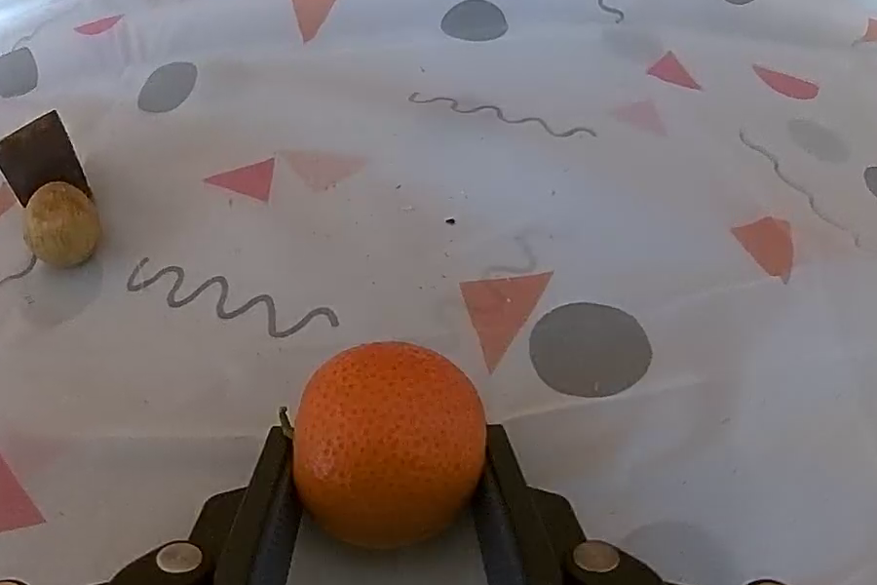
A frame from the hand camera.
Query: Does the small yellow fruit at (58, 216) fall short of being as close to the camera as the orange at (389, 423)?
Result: Yes
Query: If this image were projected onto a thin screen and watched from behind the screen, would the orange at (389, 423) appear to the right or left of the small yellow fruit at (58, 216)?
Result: Left
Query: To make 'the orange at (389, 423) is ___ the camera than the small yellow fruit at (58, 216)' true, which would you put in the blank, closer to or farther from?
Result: Closer to
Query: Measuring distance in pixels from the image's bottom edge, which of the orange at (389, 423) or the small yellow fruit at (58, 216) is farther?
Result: The small yellow fruit
